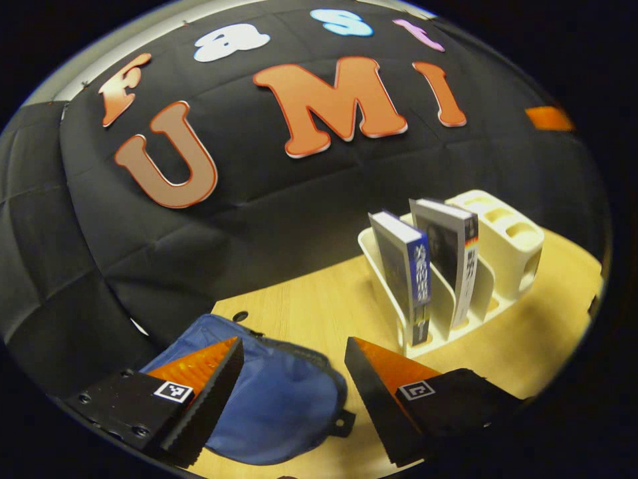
The distance between the lens and the surface at (371, 319) is forty-five centimetres.
Taking depth into account, the surface at (371, 319) and the surface at (244, 332) are twenty-nine centimetres apart.
When the surface at (410, 249) and the surface at (244, 332) are compared by camera distance, the farther is the surface at (244, 332).
The distance of the surface at (426, 201) from the surface at (410, 249) is about sixteen centimetres.
